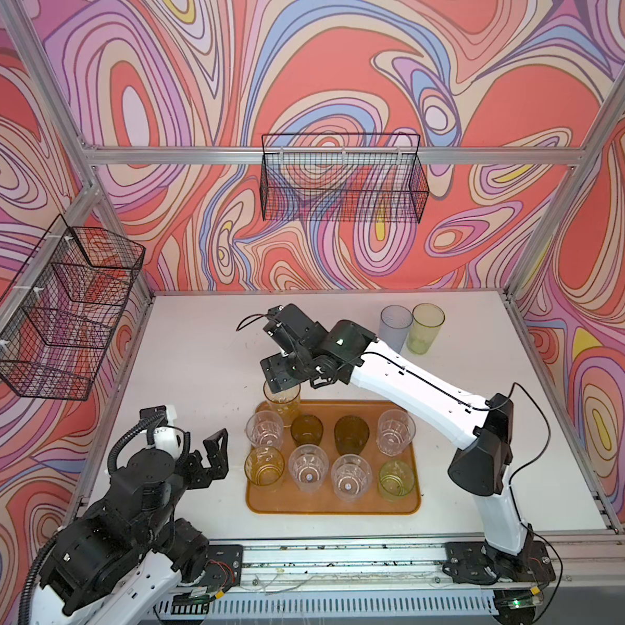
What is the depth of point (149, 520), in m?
0.49
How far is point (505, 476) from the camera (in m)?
0.55
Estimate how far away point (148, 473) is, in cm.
47.0
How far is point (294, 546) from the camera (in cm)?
78.3
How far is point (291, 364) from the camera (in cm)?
66.2
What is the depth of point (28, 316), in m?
0.70
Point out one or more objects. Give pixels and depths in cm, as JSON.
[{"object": "brown short glass front", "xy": [305, 428], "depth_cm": 85.8}, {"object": "clear faceted glass front", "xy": [308, 464], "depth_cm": 87.0}, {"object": "yellow short plastic glass", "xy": [264, 465], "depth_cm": 87.0}, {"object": "clear faceted glass", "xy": [266, 428], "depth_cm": 91.2}, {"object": "brown tall glass", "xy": [351, 432], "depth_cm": 84.9}, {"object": "green tall glass", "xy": [427, 318], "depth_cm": 98.3}]
